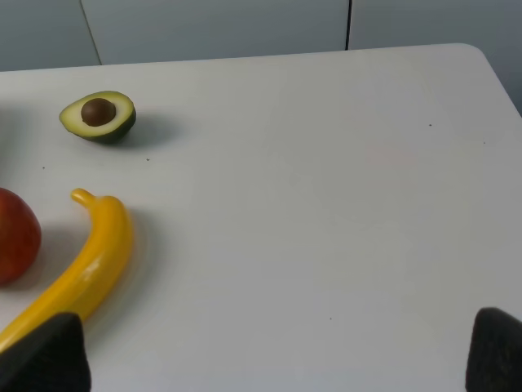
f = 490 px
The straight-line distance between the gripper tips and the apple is thirty-six centimetres.
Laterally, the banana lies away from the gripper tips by fourteen centimetres left.
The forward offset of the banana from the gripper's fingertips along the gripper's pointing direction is twenty-six centimetres.
